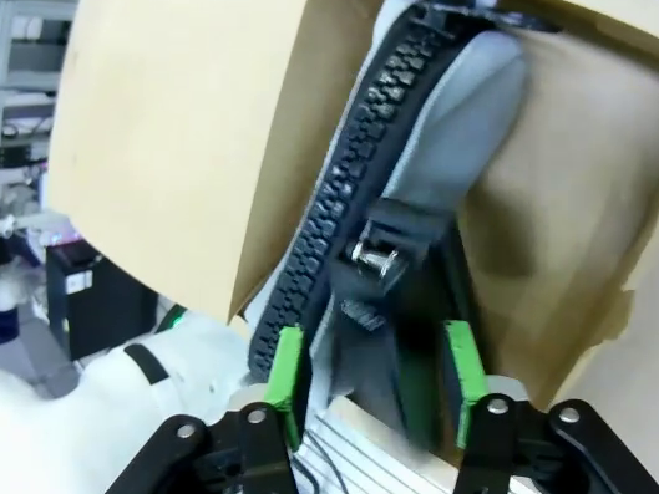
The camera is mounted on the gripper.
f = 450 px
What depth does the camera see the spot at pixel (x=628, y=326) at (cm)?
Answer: 21.7 centimetres
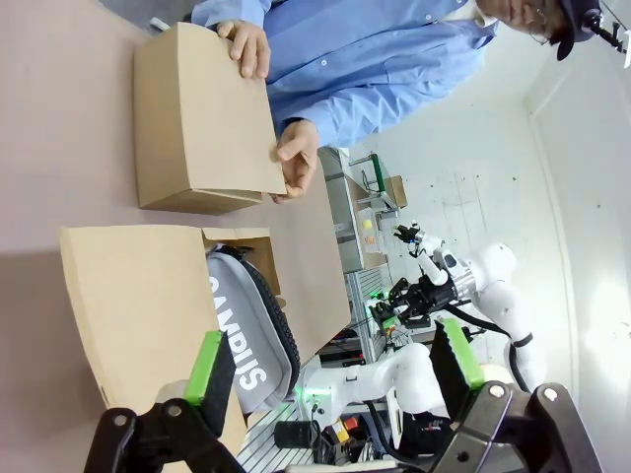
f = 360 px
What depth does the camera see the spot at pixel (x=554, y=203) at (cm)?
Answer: 383.0 centimetres
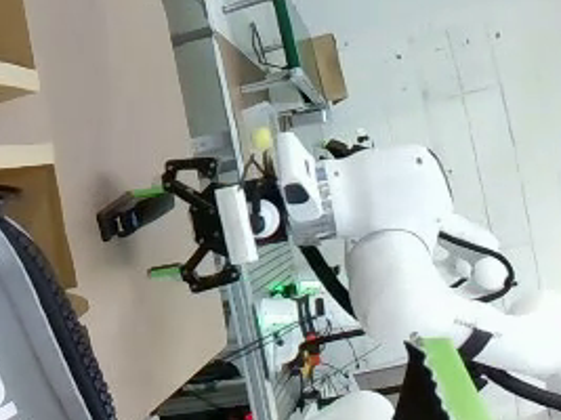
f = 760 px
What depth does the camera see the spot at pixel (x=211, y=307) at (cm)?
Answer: 117.3 centimetres
